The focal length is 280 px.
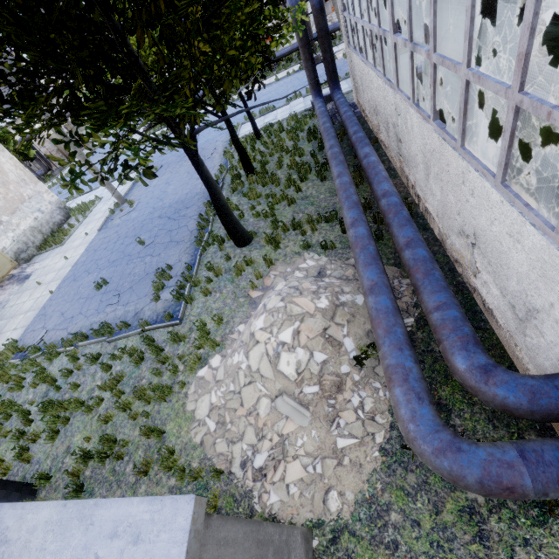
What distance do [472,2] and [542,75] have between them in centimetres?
249

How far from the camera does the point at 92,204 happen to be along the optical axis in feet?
71.2

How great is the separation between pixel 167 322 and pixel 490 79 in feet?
30.2

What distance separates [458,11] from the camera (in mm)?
13094

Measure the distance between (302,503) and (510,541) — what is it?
2.86 meters

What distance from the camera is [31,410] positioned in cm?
886

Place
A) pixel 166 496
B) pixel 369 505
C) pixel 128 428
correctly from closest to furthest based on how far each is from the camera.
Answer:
pixel 166 496 → pixel 369 505 → pixel 128 428

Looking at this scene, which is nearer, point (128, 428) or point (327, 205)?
point (128, 428)

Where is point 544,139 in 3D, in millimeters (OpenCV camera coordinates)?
(4242, -2243, 4473)

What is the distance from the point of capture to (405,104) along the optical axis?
7.11 metres

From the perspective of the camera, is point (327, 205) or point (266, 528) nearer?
point (266, 528)

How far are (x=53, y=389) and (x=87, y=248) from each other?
10.1 m

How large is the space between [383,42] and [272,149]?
8184 millimetres

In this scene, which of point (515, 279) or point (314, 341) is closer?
point (515, 279)

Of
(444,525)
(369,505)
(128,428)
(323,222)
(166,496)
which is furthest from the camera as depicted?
(323,222)

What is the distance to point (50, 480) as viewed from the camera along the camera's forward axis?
22.6 ft

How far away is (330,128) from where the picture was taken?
37.4 ft

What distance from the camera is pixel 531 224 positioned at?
352 centimetres

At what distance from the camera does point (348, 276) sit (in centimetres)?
761

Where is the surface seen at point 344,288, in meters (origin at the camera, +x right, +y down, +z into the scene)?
(1.58, 0.22, 6.77)

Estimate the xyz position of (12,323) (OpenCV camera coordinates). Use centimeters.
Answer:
(-1290, 213, 1352)

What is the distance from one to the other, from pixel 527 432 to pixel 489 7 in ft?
60.1

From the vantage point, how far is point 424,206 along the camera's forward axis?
7.85m
